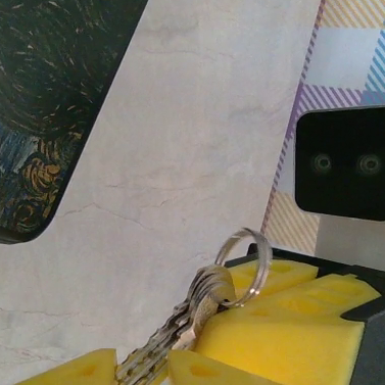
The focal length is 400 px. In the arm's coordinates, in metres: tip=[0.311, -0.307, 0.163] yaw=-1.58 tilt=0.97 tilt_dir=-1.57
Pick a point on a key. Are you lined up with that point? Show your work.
Key: pixel (161, 345)
Going straight down, the gripper lands at: (143, 370)
Error right in the image ≈ 0.005 m
Error up in the image ≈ 0.004 m
Image right, in the arm's axes = (cos(yaw), sin(yaw)) = (cos(-1.58), sin(-1.58)) = (-0.009, -1.000)
Image up, in the arm's axes = (-sin(yaw), cos(yaw)) = (1.000, -0.009)
Move = error right × image right + error up × image up = 0.005 × (-0.009, -1.000) + 0.004 × (1.000, -0.009) = (0.004, -0.005) m
Goal = tip + move = (0.311, -0.307) + (0.004, -0.005) = (0.315, -0.312) m
Length of the move = √(0.004² + (-0.005)²) = 0.006 m
Lined up (within 0.02 m)? 0.006 < 0.02, so yes
